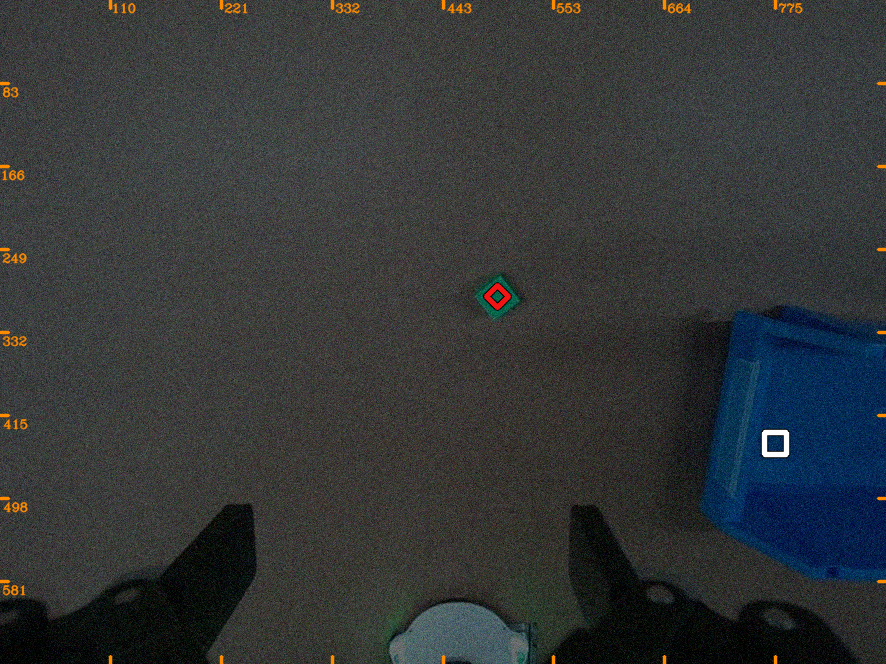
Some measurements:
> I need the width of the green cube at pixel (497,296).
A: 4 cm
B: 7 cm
A
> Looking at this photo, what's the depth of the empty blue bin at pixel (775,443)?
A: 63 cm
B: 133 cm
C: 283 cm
A
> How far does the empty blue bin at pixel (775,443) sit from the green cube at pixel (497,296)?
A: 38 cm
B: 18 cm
A
